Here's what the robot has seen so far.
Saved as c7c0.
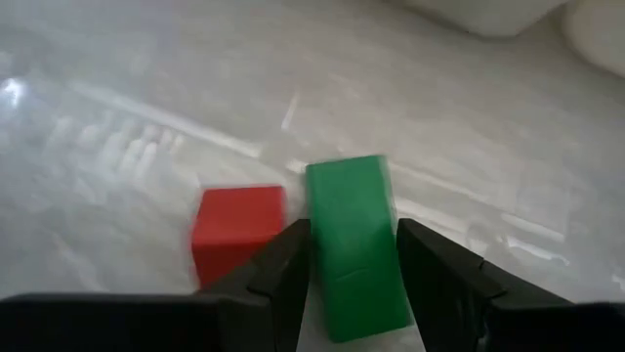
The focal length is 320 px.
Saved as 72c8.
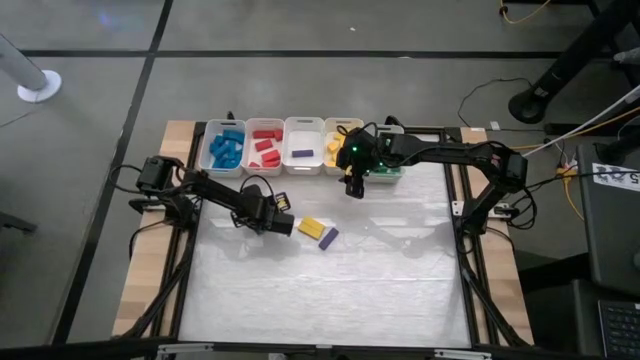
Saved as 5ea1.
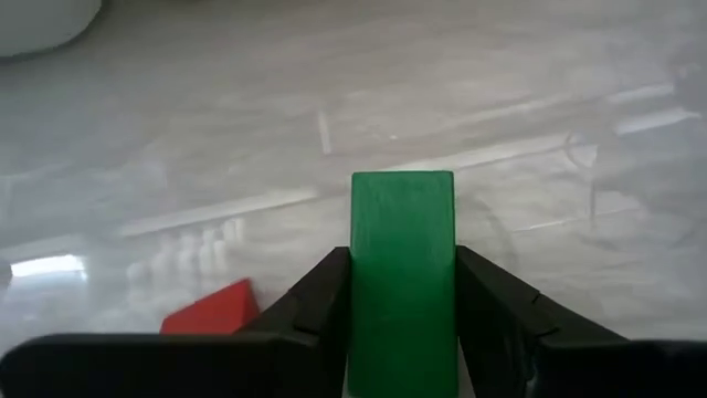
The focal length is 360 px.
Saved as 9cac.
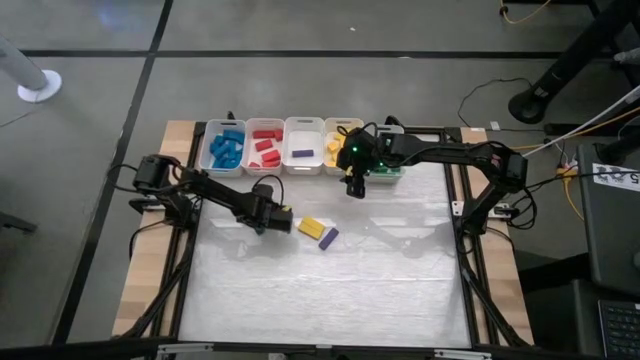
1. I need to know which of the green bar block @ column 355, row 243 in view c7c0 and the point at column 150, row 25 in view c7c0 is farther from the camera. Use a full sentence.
In terms of distance to the camera, between the green bar block @ column 355, row 243 in view c7c0 and the point at column 150, row 25 in view c7c0 the larger belongs to the point at column 150, row 25 in view c7c0.
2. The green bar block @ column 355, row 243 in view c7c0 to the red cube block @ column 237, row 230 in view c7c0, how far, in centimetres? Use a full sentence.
A string stretched from the green bar block @ column 355, row 243 in view c7c0 to the red cube block @ column 237, row 230 in view c7c0 would measure 3.9 cm.
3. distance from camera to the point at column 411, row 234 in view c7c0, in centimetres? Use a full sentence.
The distance from the camera to the point at column 411, row 234 in view c7c0 is 9.0 cm.
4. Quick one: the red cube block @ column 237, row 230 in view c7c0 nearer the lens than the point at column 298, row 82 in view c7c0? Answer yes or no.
yes
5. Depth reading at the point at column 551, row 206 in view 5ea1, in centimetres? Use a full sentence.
The camera is separated from the point at column 551, row 206 in view 5ea1 by 10.1 cm.
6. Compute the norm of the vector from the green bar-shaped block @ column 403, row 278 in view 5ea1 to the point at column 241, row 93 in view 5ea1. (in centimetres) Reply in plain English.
Straight-line distance, the green bar-shaped block @ column 403, row 278 in view 5ea1 to the point at column 241, row 93 in view 5ea1: 8.1 cm.
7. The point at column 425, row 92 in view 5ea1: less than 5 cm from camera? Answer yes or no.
no
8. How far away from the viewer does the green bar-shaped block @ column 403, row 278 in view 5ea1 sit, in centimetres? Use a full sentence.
The camera depth at the green bar-shaped block @ column 403, row 278 in view 5ea1 is 9.3 cm.
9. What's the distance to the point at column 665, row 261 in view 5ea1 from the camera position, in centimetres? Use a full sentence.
The point at column 665, row 261 in view 5ea1 sits 9.5 cm from the camera.
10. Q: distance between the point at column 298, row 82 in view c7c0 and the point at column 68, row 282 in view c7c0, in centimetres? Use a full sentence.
In the real scene, the point at column 298, row 82 in view c7c0 and the point at column 68, row 282 in view c7c0 are separated by 11.3 cm, point to point.
